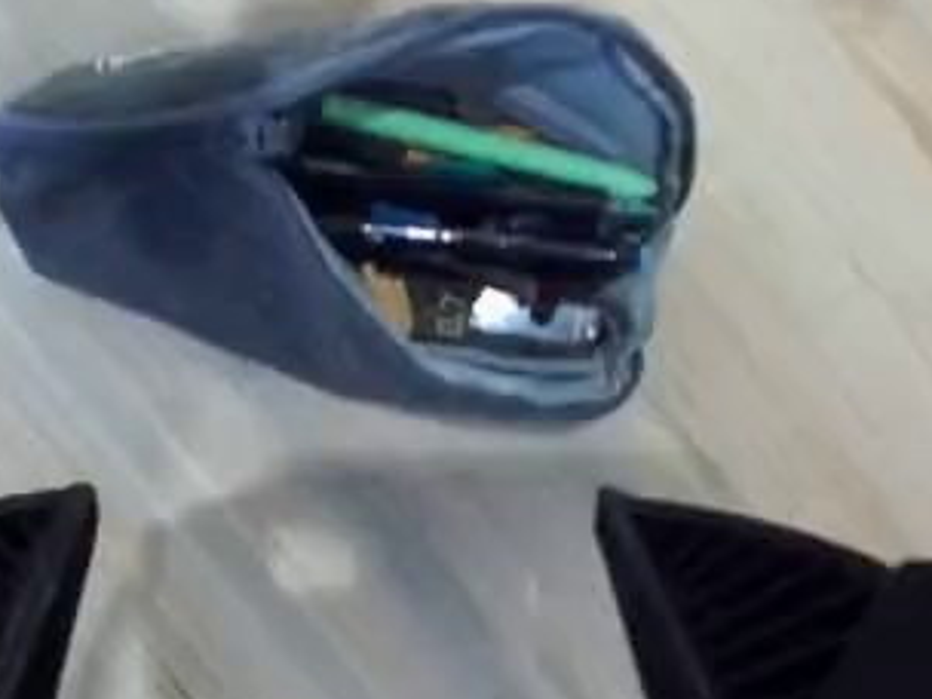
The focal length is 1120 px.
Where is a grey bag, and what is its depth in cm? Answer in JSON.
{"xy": [154, 213], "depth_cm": 34.4}
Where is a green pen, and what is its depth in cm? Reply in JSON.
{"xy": [393, 124], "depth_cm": 36.4}
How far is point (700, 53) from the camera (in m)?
0.409
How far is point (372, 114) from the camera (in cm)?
36.4
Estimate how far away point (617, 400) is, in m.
0.342
